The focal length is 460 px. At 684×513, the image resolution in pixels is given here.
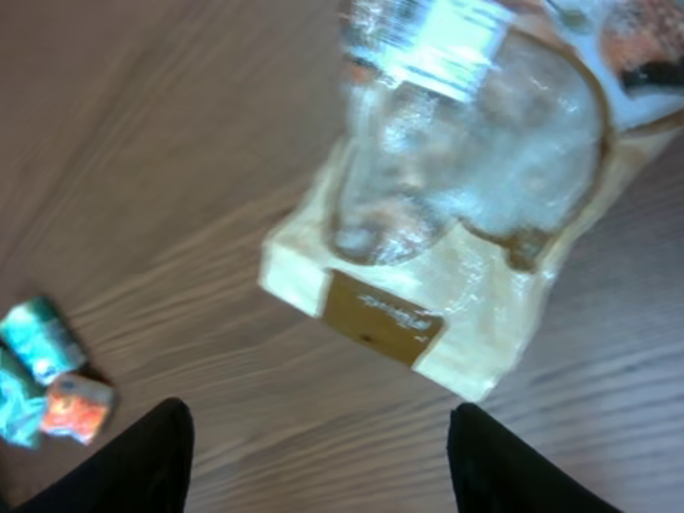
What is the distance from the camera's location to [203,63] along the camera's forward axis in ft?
0.89

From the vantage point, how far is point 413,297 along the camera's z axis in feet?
0.83

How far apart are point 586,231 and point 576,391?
0.09 meters

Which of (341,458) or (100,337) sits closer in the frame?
(341,458)

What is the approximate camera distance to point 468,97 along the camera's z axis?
19.9 cm

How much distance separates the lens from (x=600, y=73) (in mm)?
188

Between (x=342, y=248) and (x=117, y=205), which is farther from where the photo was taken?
(x=117, y=205)

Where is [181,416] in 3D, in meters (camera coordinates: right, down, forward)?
(-0.031, 0.031, 0.089)

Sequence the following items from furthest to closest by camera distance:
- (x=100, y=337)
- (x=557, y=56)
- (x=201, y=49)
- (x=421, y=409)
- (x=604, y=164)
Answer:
(x=100, y=337)
(x=421, y=409)
(x=201, y=49)
(x=604, y=164)
(x=557, y=56)

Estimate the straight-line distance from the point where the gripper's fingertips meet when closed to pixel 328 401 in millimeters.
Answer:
248

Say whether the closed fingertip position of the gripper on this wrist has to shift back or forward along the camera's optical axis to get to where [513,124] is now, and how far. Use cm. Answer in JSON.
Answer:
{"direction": "forward", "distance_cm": 10.8}

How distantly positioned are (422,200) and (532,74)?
0.241 feet

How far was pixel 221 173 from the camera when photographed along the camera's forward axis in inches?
11.63

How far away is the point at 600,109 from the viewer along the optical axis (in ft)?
0.63

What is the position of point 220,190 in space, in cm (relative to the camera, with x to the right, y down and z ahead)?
(-8.0, -4.4, 30.1)

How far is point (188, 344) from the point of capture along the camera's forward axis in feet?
1.21

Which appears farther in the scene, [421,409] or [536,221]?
[421,409]

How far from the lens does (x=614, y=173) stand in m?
0.21

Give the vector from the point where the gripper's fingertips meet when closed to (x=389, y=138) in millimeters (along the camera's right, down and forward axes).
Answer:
(27, -91, 130)

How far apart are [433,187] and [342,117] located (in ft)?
0.21

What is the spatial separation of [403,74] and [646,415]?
0.22 metres

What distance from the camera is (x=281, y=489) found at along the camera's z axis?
1.283 ft

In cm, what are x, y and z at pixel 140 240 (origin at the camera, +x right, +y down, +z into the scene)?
(-15.4, -1.3, 34.6)

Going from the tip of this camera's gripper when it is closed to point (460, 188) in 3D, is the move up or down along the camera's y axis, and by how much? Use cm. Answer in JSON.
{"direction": "up", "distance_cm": 6.7}

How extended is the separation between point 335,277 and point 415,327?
0.175 ft

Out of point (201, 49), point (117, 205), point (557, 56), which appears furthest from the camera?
point (117, 205)

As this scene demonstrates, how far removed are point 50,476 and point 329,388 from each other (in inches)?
18.12
